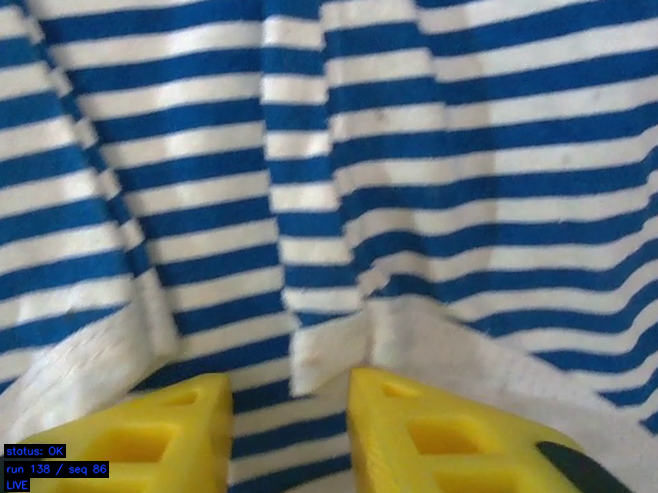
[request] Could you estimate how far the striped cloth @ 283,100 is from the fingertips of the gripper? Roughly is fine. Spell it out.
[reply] Fifty-six millimetres.
